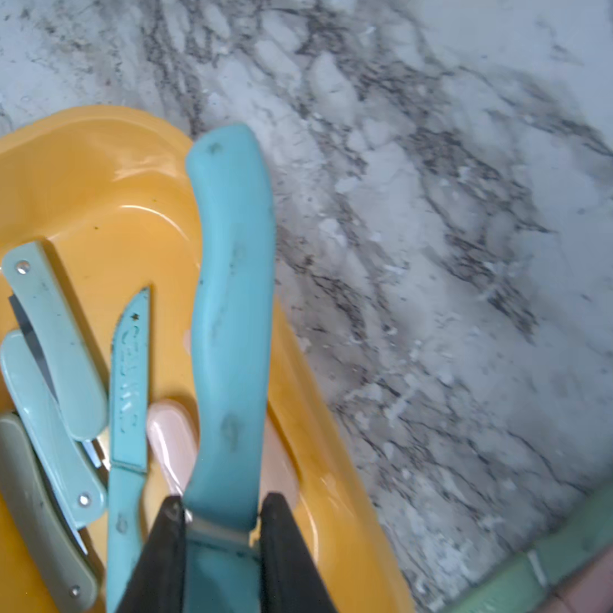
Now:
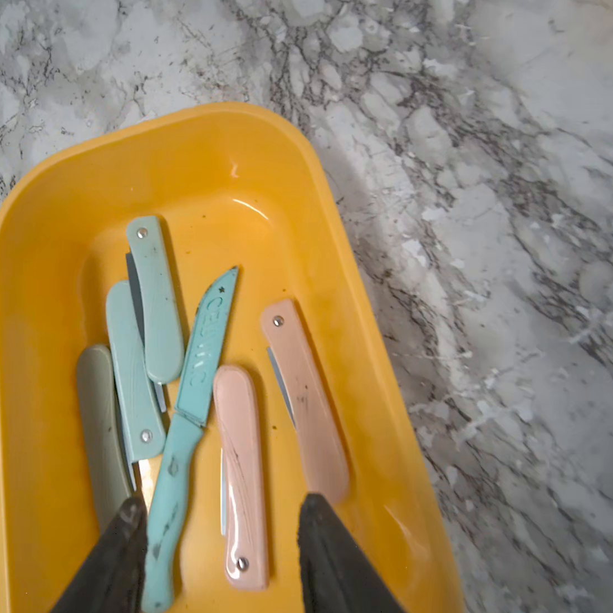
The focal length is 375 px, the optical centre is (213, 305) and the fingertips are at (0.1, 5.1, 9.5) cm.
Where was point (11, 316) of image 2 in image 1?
out of view
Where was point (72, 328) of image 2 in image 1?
out of view
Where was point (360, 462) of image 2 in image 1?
[304, 462]
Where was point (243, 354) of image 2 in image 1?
[173, 383]
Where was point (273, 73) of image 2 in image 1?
[145, 22]
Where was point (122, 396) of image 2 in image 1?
[47, 464]
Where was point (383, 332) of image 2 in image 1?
[311, 327]
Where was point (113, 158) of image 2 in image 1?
out of view
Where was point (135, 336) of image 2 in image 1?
[45, 393]
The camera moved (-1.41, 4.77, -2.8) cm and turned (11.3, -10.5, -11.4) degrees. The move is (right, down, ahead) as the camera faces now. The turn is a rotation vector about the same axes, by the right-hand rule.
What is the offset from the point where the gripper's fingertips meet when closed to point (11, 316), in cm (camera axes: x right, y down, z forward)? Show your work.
In image 1: out of view, so can't triangulate
Depth ~ 18.2 cm
Right of the camera = (x - centre x) * depth / focal length = (11 - 213) * 18.2 / 375 = -9.8 cm
Down from the camera = (y - centre y) * depth / focal length = (316 - 305) * 18.2 / 375 = 0.5 cm
Offset = (right, down, depth) - fingertips = (-9.8, 0.5, 18.2) - (0.1, 5.1, 9.5) = (-9.9, -4.6, 8.7) cm
Between the fingers? no
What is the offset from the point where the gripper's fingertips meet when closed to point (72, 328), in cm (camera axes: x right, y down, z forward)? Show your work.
In image 1: out of view, so can't triangulate
Depth ~ 22.6 cm
Right of the camera = (x - centre x) * depth / focal length = (72 - 213) * 22.6 / 375 = -8.5 cm
Down from the camera = (y - centre y) * depth / focal length = (328 - 305) * 22.6 / 375 = 1.4 cm
Offset = (right, down, depth) - fingertips = (-8.5, 1.4, 22.6) - (0.1, 5.1, 9.5) = (-8.6, -3.7, 13.1) cm
Between the fingers? no
